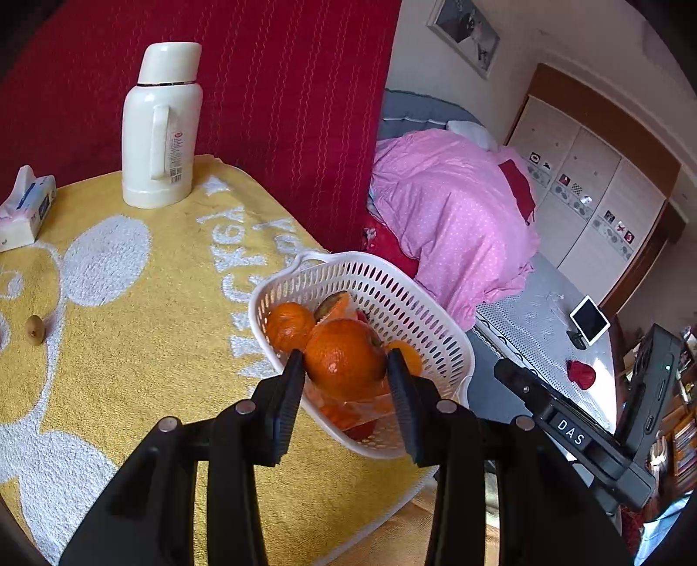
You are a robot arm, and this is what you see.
* **farther item, the point at (x=281, y=139) vs the point at (x=488, y=190):** the point at (x=488, y=190)
* **farther item, the point at (x=313, y=62) vs the point at (x=500, y=254):** the point at (x=500, y=254)
* **farther item, the point at (x=551, y=335) vs the point at (x=549, y=372):** the point at (x=551, y=335)
* **direct distance the point at (x=500, y=254)–the point at (x=488, y=190):** 31.1 cm
* **the point at (x=463, y=119) distance to camera:** 165.0 cm
* **line length the point at (x=313, y=62) to the point at (x=551, y=335):** 154.6 cm
* **the point at (x=463, y=119) distance from the point at (x=281, y=139):** 164.9 cm
